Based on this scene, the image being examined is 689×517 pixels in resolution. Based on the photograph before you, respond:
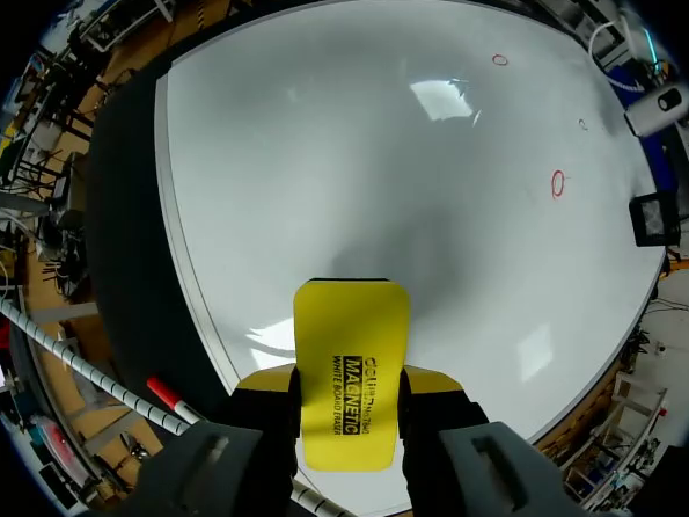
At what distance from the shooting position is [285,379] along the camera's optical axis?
0.09m

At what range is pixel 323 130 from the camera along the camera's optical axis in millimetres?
166

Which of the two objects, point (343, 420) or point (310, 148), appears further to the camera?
point (310, 148)

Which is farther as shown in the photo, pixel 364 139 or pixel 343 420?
pixel 364 139

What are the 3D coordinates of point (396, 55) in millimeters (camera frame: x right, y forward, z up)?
(48, 169, 194)

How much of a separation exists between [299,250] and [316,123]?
3.87 inches

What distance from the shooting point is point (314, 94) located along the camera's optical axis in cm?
16.7

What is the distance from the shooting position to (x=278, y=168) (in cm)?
16.4

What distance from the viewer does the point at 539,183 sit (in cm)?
16.5

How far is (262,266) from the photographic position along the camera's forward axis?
162 millimetres

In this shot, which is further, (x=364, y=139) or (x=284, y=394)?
(x=364, y=139)

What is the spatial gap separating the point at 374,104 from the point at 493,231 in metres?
0.14

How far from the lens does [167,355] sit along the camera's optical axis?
0.16 meters

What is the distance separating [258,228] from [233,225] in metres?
0.02

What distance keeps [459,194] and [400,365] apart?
0.13 m

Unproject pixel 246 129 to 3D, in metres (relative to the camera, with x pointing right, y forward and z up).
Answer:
(-0.080, 0.166, 0.104)

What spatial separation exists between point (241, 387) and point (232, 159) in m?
0.16

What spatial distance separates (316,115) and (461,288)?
0.558 ft

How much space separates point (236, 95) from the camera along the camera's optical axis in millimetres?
167

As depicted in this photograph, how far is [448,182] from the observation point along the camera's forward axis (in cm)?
16.4

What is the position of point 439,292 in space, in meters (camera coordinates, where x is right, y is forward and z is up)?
(0.067, 0.162, -0.024)
